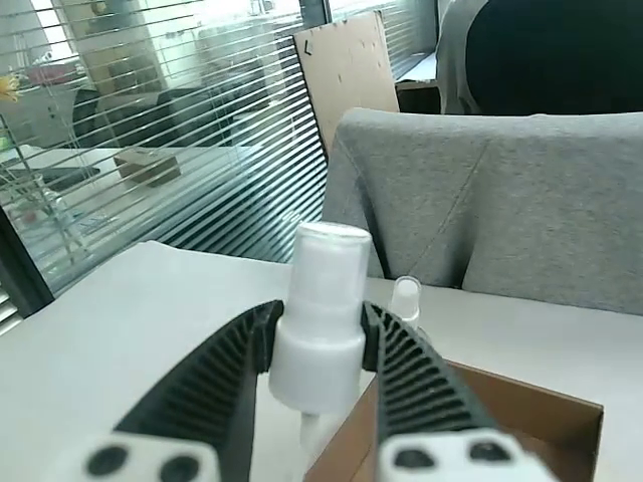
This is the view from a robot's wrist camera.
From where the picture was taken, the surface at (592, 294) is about 45 cm away.
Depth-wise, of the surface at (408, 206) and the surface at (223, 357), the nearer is the surface at (223, 357).
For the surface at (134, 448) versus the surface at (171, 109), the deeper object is the surface at (171, 109).
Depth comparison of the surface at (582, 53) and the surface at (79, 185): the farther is the surface at (79, 185).
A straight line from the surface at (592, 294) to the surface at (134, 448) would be 47 cm long.
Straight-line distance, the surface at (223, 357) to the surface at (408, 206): 39 cm.
